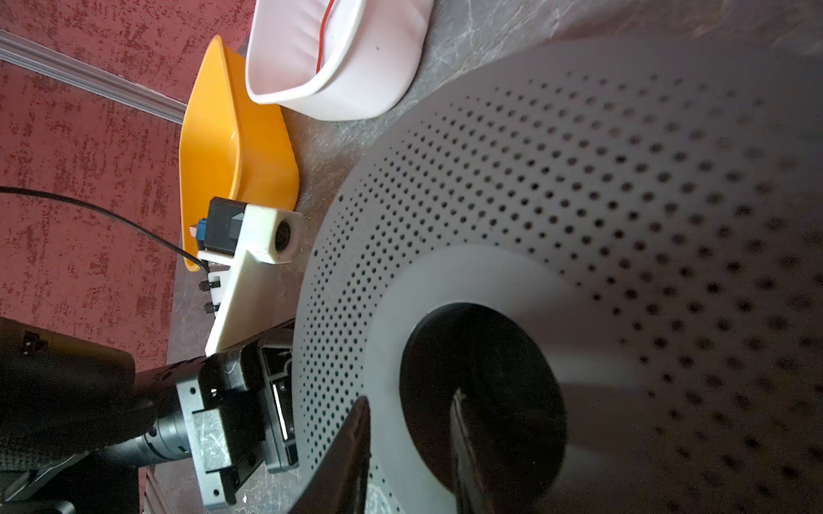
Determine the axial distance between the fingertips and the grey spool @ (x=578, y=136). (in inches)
About 0.7 in.

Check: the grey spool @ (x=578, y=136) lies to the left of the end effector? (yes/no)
no

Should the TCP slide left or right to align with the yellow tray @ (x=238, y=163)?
left

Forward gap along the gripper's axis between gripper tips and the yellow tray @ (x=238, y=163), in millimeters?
183 mm more.

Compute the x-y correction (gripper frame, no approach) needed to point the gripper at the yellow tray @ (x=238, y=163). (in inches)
The gripper should go 5.3 in left and 1.6 in up.

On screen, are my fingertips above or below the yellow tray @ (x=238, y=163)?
In the picture, the fingertips are below the yellow tray @ (x=238, y=163).

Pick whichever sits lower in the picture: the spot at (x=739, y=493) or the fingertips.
The spot at (x=739, y=493) is lower in the picture.

